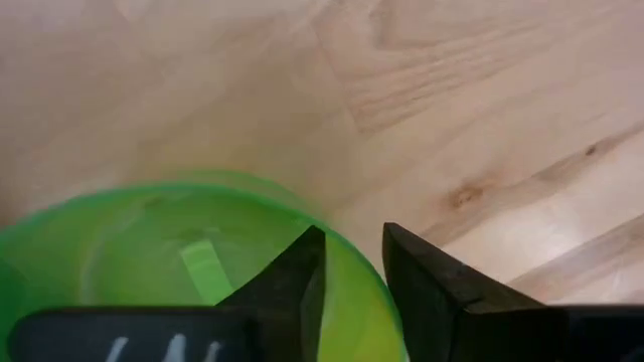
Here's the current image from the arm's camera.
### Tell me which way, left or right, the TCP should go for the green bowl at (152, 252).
Horizontally, the green bowl at (152, 252) is offset from the gripper to the left.

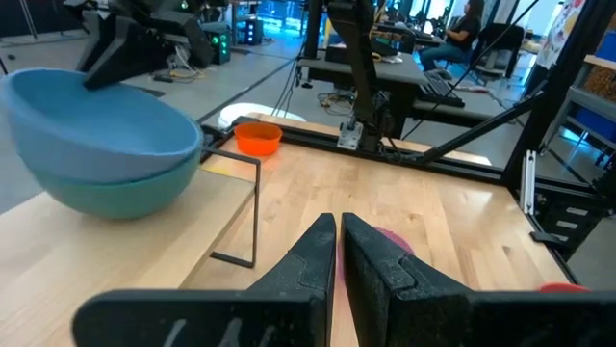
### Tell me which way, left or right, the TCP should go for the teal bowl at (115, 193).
Horizontally, the teal bowl at (115, 193) is offset from the gripper to the left.

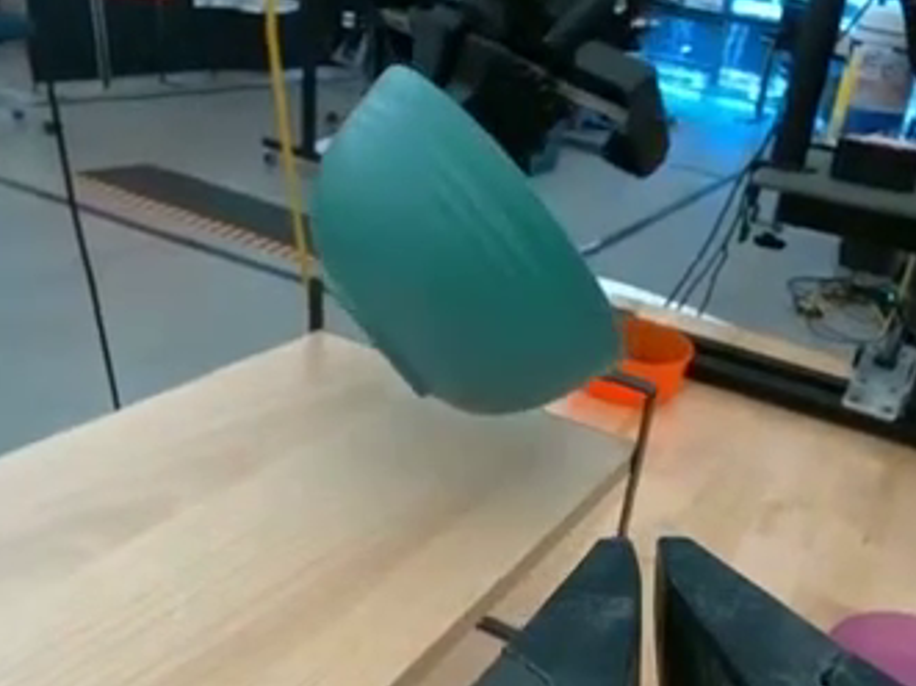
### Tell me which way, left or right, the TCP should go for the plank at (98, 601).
Horizontally, the plank at (98, 601) is offset from the gripper to the left.

